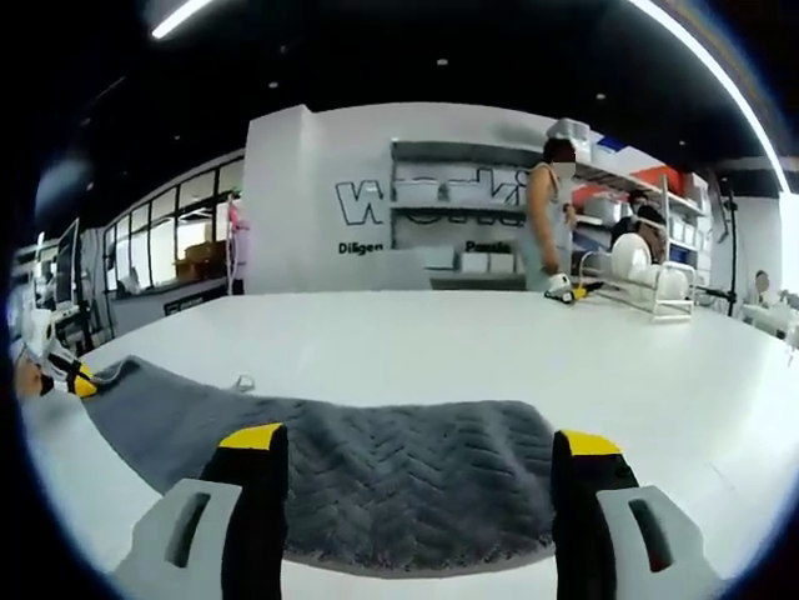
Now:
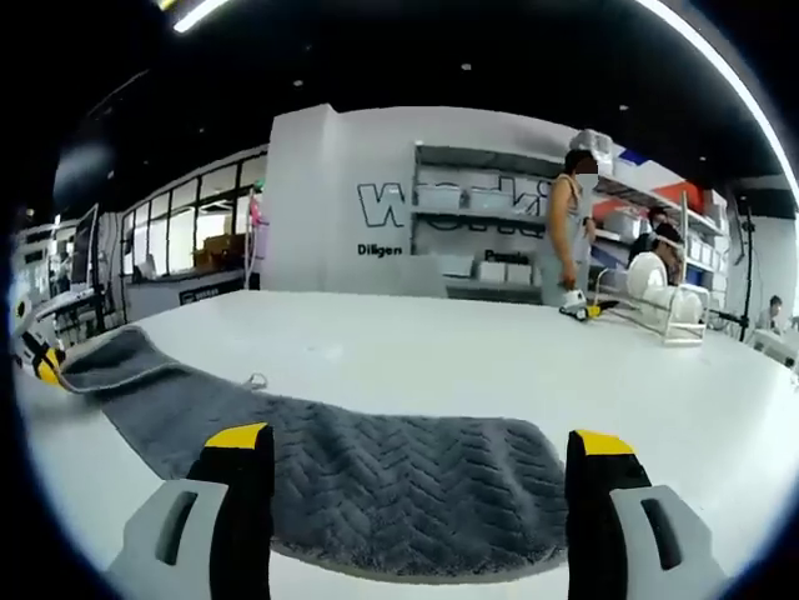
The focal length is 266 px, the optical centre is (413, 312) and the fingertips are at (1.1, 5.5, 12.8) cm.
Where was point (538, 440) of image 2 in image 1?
[536, 420]
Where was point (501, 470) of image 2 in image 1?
[501, 454]
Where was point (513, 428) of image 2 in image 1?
[509, 409]
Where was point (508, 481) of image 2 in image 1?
[510, 464]
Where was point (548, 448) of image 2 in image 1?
[548, 427]
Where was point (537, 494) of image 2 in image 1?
[542, 475]
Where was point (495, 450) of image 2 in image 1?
[492, 434]
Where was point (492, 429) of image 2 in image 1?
[487, 412]
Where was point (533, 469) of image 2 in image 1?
[535, 450]
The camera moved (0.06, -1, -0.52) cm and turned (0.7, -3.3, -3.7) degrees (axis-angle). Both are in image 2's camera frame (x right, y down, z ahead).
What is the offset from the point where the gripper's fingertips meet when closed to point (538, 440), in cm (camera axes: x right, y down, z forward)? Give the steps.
Match in image 1: (536, 420)
Lens distortion: too large to triangulate
Estimated depth ~ 20.6 cm
Right of the camera ~ 11.6 cm
Down from the camera ~ 11.9 cm
From the fingertips = (right, down, depth) - fingertips = (11.6, 11.9, 20.6) - (1.1, 5.5, 12.8) = (10.5, 6.4, 7.8) cm
Between the fingers? no
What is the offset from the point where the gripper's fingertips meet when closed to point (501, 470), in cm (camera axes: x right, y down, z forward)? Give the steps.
Match in image 1: (501, 454)
Lens distortion: too large to triangulate
Estimated depth ~ 17.5 cm
Right of the camera ~ 6.9 cm
Down from the camera ~ 12.5 cm
From the fingertips = (right, down, depth) - fingertips = (6.9, 12.5, 17.5) - (1.1, 5.5, 12.8) = (5.8, 7.0, 4.7) cm
Between the fingers? no
